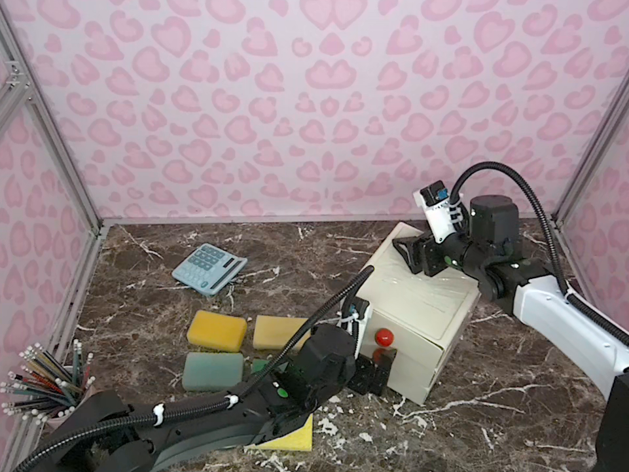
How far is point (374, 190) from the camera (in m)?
1.21
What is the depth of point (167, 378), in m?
0.97
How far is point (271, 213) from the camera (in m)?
1.27
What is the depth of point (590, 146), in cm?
110.2
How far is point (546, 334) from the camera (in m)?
0.59
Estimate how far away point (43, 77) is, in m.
0.97
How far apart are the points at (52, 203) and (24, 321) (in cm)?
27.2
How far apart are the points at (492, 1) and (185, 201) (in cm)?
79.7
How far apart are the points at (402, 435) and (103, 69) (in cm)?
90.7
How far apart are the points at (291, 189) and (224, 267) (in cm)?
26.4
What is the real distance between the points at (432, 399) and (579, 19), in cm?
75.6
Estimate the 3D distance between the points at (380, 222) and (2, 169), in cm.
82.3
